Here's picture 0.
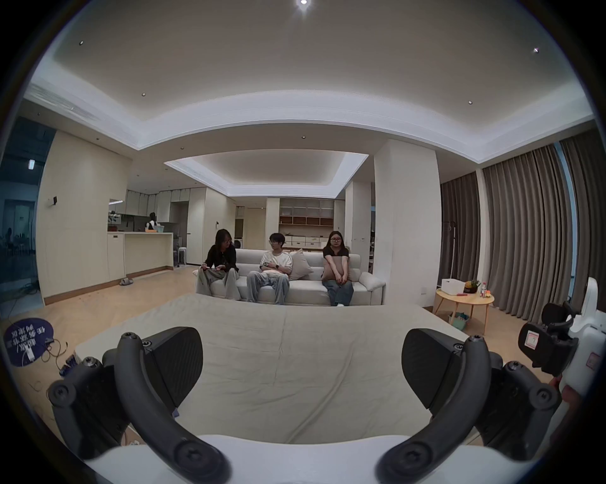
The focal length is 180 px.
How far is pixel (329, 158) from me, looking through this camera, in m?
3.54 meters, roughly.

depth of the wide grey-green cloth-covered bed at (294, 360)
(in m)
I'd estimate 0.65 meters.

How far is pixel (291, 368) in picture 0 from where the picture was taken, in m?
Its depth is about 0.60 meters.

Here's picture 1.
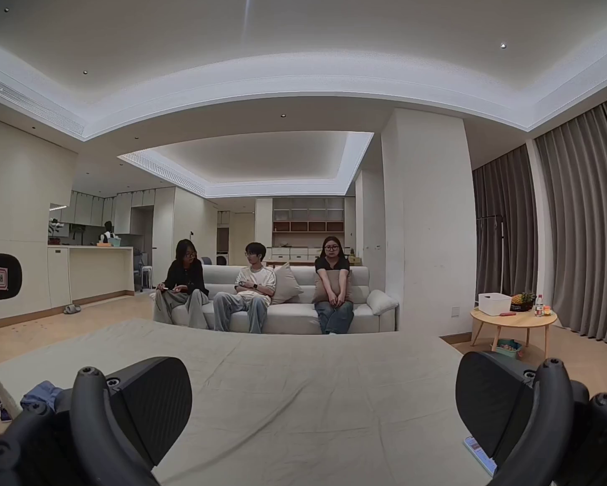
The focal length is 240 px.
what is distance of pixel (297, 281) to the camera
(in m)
Its depth is about 2.71 meters.

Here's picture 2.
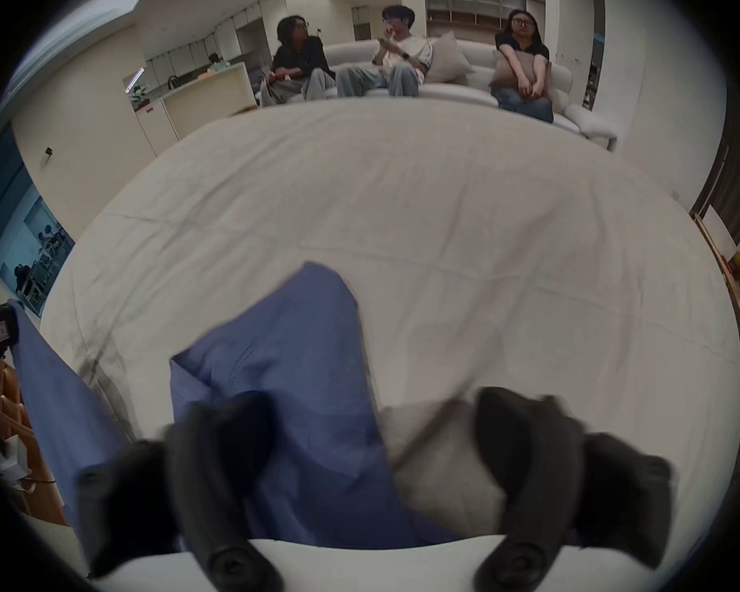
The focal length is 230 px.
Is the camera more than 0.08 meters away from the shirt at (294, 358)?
yes

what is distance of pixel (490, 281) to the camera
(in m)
The camera is 0.14 meters from pixel (490, 281).

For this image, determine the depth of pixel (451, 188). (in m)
It's about 0.19 meters away.

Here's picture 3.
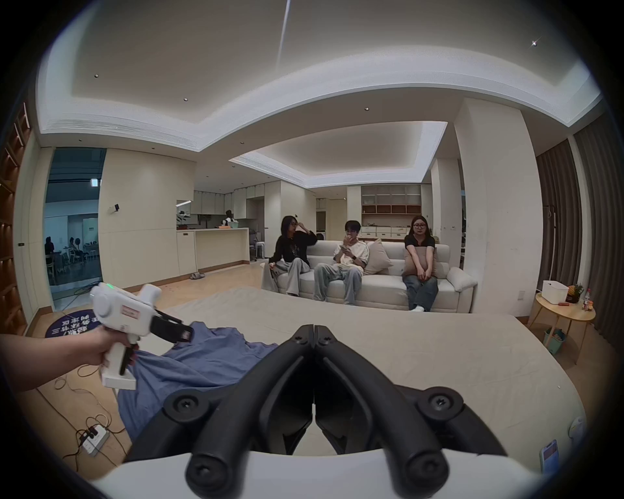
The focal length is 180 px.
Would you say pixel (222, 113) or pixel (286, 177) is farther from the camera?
It would be pixel (286, 177).

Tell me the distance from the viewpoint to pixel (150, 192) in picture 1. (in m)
Looks like 4.96 meters.

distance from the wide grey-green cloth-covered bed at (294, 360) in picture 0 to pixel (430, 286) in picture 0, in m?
Best guess: 2.25 meters.

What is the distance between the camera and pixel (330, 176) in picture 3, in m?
That's 5.71 meters.

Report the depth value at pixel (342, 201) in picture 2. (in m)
Looks like 0.19 meters.

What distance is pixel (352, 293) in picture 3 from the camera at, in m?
1.81 meters from the camera.

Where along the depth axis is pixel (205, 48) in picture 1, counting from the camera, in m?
About 1.54 meters from the camera.

